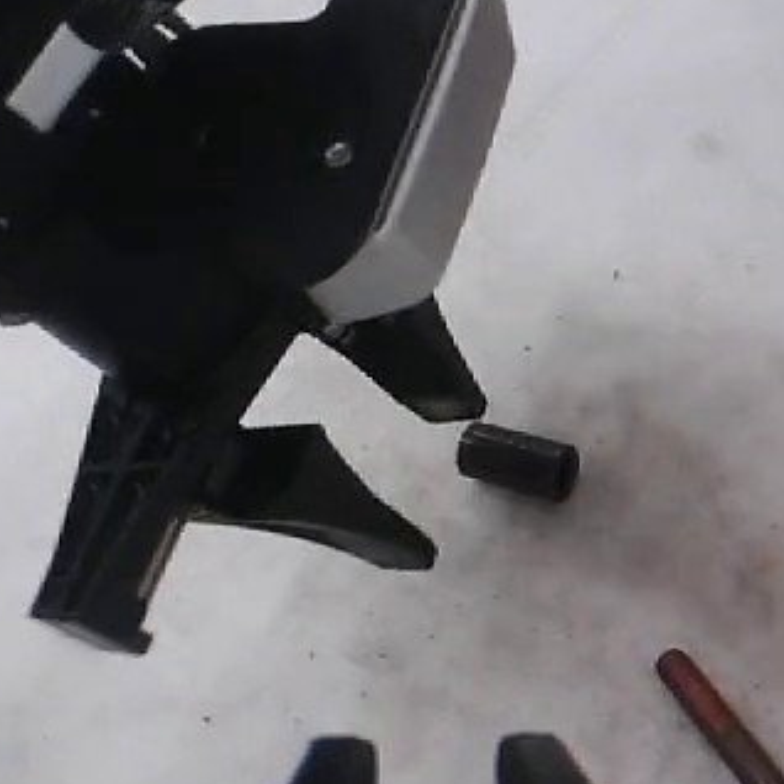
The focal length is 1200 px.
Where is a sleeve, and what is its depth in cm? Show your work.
Pixel: (518, 464)
Edge pixels: (460, 448), (577, 478)
Size in the image = sqrt((577 - 460)^2 + (478 - 448)^2) = 121 px
Actual size ≈ 3.7 cm
Depth = focal length * actual size / size in the image = 1200 * 3.7 / 121 = 36.7 cm
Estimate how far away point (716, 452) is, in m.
0.352
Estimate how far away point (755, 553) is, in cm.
33.4
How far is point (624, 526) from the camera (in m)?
0.353
